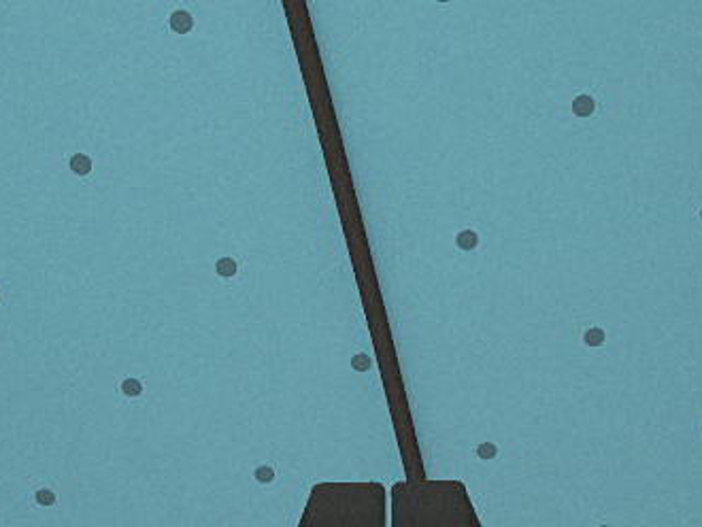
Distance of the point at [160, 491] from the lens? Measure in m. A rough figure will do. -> 0.21 m
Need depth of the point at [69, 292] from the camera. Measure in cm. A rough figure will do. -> 20 cm
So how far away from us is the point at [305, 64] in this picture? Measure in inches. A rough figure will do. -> 7 in
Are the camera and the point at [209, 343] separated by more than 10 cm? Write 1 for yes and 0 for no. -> 1
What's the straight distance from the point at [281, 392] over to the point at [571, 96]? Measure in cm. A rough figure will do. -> 8 cm
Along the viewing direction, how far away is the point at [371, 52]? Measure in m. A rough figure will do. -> 0.18 m
